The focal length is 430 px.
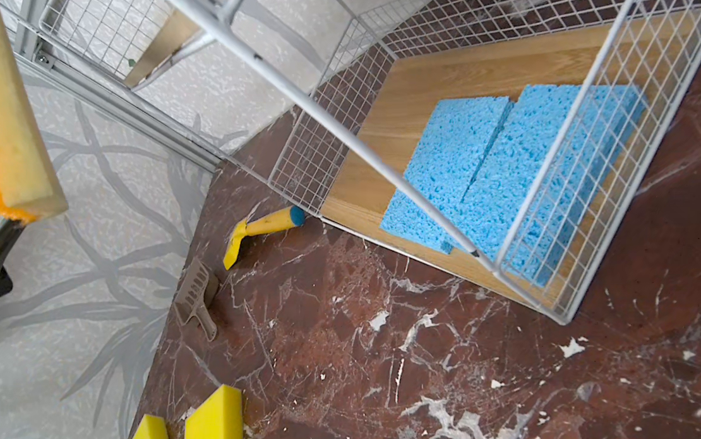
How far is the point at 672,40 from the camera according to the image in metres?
0.286

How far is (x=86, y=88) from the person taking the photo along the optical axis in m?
0.795

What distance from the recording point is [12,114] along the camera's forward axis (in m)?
0.135

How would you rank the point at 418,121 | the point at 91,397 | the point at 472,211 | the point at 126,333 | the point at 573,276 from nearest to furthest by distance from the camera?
the point at 573,276 → the point at 472,211 → the point at 418,121 → the point at 91,397 → the point at 126,333

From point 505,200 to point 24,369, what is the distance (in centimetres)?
77.7

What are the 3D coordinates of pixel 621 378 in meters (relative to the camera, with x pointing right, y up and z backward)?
(0.141, -0.079, -0.236)

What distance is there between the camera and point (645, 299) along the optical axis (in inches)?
9.62

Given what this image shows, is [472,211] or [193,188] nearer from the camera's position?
[472,211]

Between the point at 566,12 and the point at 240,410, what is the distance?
0.476 meters

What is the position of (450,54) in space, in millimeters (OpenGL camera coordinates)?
(95, 150, -440)

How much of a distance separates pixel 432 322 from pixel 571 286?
0.105m

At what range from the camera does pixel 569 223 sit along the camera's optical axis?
267mm

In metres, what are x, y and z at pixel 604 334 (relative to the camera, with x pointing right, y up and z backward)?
(0.140, -0.061, -0.251)

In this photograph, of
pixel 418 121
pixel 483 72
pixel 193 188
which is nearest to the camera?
pixel 483 72

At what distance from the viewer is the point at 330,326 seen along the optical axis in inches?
16.57

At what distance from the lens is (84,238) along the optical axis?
759 millimetres

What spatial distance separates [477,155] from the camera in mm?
338

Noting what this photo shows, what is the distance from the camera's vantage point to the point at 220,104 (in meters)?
0.816

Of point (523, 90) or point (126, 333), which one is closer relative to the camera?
point (523, 90)

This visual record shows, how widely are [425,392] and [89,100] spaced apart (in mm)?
833

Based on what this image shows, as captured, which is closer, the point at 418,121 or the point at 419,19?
the point at 418,121

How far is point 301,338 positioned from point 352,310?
0.250 feet

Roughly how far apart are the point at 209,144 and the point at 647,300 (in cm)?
84.1
